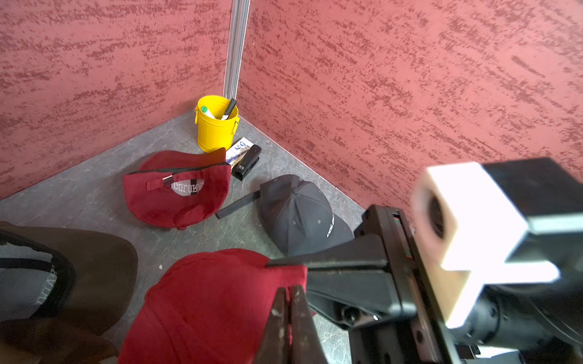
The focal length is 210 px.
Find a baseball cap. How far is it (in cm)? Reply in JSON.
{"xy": [302, 225], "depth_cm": 42.4}
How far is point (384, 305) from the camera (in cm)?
11.7
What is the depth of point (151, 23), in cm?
40.1
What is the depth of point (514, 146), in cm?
43.8
